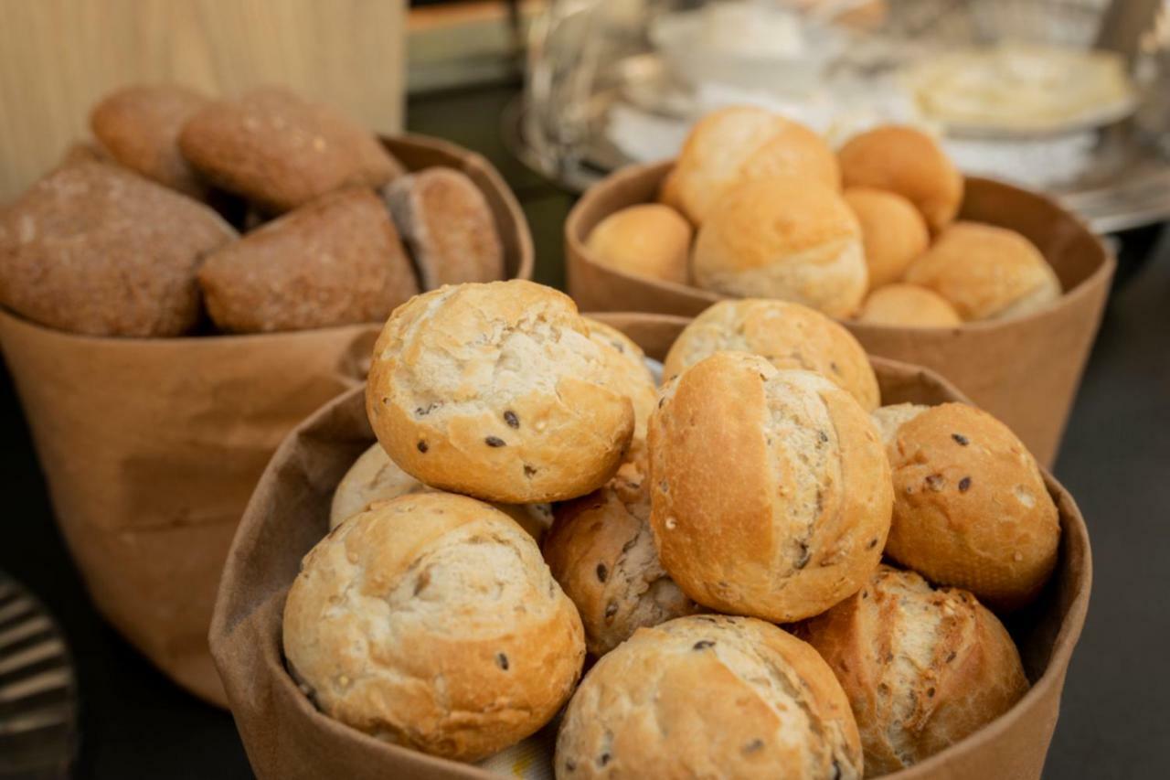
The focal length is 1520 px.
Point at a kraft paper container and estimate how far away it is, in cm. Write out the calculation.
Pixel: (963, 355)
Opposite edges: (565, 242), (1094, 336)
Apparent size = √((1094 − 565)² + (336 − 242)²) = 537 px
Real size ≈ 21.2 cm
Depth = focal length × real size ÷ apparent size = 1520 × 21.2 ÷ 537 = 60.0 cm
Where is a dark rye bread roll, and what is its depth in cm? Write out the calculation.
Pixel: (282, 148)
Opposite edges: (179, 136), (401, 166)
Apparent size = √((401 − 179)² + (166 − 136)²) = 224 px
Real size ≈ 9.3 cm
Depth = focal length × real size ÷ apparent size = 1520 × 9.3 ÷ 224 = 63.1 cm
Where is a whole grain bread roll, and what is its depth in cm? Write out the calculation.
Pixel: (433, 626)
Opposite edges: (292, 587), (580, 668)
Apparent size = √((580 − 292)² + (668 − 587)²) = 299 px
Real size ≈ 8.5 cm
Depth = focal length × real size ÷ apparent size = 1520 × 8.5 ÷ 299 = 43.2 cm
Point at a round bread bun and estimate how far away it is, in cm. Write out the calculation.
Pixel: (710, 709)
Opposite edges: (565, 711), (848, 706)
Apparent size = √((848 − 565)² + (711 − 706)²) = 283 px
Real size ≈ 7.8 cm
Depth = focal length × real size ÷ apparent size = 1520 × 7.8 ÷ 283 = 41.9 cm
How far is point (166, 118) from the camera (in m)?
0.66
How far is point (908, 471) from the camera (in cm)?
47.4
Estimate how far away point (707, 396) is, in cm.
44.1
